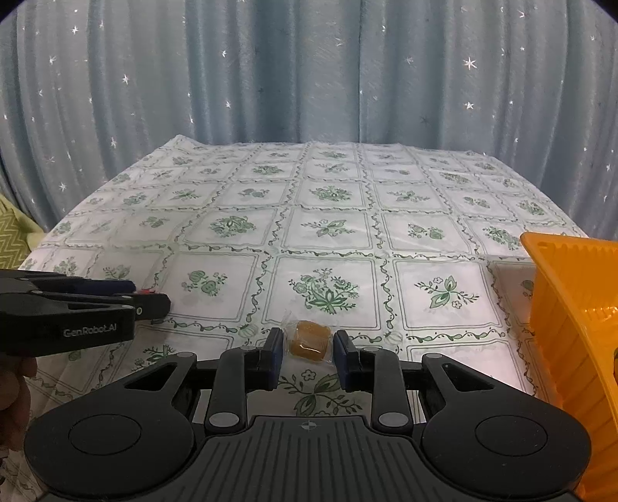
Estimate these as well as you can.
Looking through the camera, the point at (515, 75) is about 45.5 cm away.
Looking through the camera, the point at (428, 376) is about 7.8 cm away.
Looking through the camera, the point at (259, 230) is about 29.1 cm away.
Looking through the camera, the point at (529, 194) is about 37.0 cm away.
